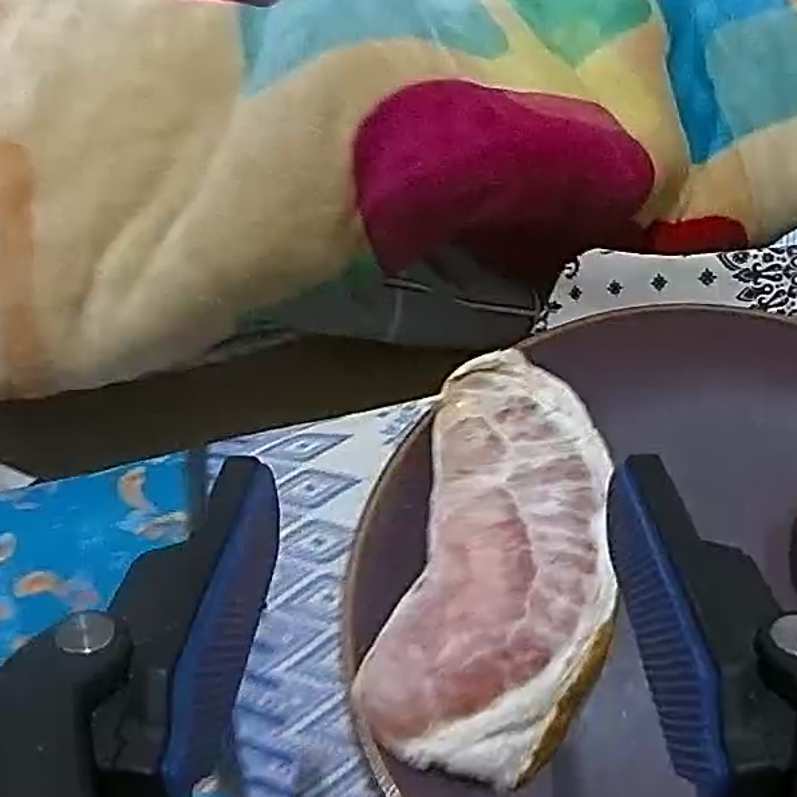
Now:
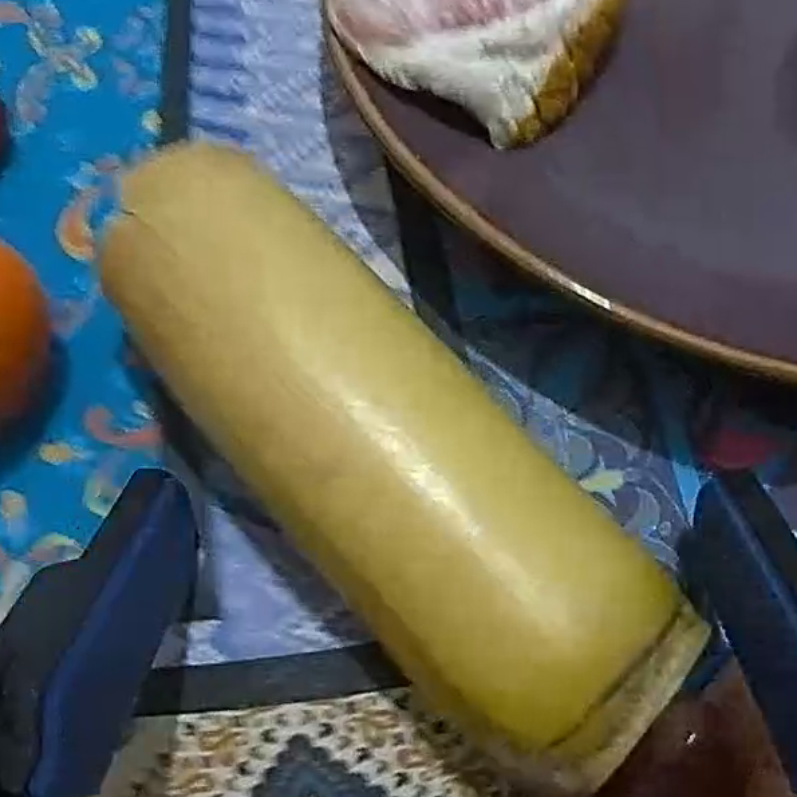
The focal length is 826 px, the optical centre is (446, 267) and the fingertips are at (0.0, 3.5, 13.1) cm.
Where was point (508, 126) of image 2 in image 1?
[511, 782]
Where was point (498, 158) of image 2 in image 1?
out of view
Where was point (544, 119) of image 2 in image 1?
[542, 758]
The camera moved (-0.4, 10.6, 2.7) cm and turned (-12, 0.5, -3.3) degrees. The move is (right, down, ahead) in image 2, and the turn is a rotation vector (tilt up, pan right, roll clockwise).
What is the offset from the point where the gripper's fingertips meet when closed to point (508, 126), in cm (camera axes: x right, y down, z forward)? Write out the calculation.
In image 1: (511, 782)
Lens distortion: too large to triangulate
Estimated depth ~ 15.1 cm
Right of the camera = (x - centre x) * depth / focal length = (508 - 446) * 15.1 / 826 = 1.1 cm
Down from the camera = (y - centre y) * depth / focal length = (126 - 267) * 15.1 / 826 = -2.6 cm
From the fingertips = (right, down, depth) - fingertips = (1.1, -2.6, 15.1) - (0.0, 3.5, 13.1) = (1.1, -6.1, 2.0) cm
Between the fingers? no
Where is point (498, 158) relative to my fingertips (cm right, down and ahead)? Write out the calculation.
In image 1: out of view, so can't triangulate
Estimated depth ~ 15.1 cm
Right of the camera = (x - centre x) * depth / focal length = (498 - 446) * 15.1 / 826 = 1.0 cm
Down from the camera = (y - centre y) * depth / focal length = (158 - 267) * 15.1 / 826 = -2.0 cm
From the fingertips = (right, down, depth) - fingertips = (1.0, -2.0, 15.1) - (0.0, 3.5, 13.1) = (1.0, -5.5, 2.0) cm
Between the fingers? no
